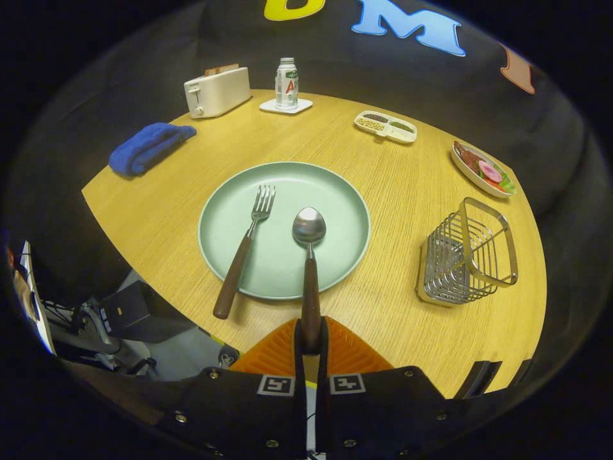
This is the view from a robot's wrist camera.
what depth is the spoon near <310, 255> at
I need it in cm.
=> 21.5
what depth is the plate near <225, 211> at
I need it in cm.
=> 26.3
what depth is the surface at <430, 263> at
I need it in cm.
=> 20.6
